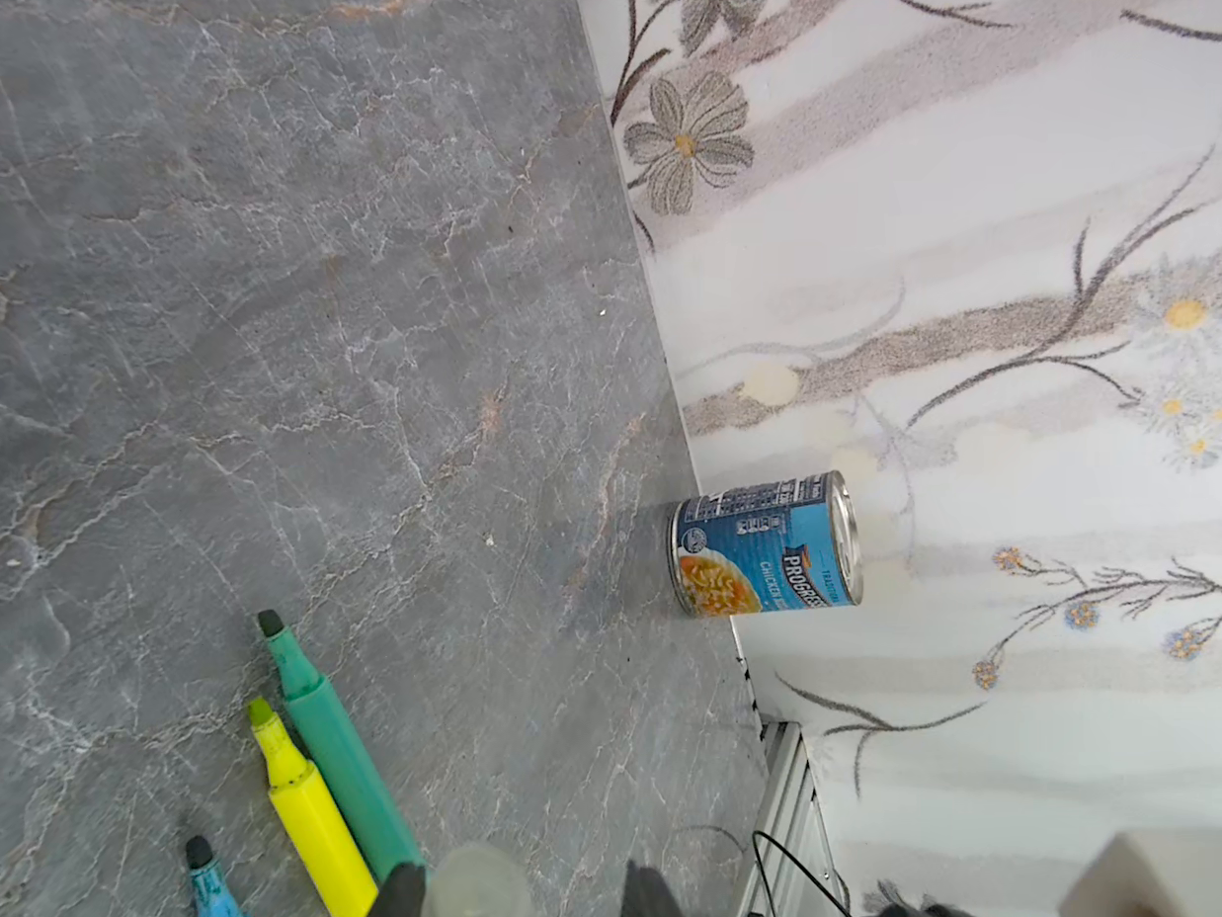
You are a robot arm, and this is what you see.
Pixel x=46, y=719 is 0.000 metres above the table.
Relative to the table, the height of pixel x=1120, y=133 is 0.293 metres.
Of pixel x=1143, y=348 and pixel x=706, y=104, pixel x=1143, y=348 is higher.
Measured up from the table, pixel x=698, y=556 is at 0.023 metres.
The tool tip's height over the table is 0.127 metres.
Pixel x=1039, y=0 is 0.262 metres above the table.
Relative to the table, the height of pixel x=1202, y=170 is 0.328 metres.
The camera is 0.188 metres above the table.
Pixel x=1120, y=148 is 0.292 metres above the table.
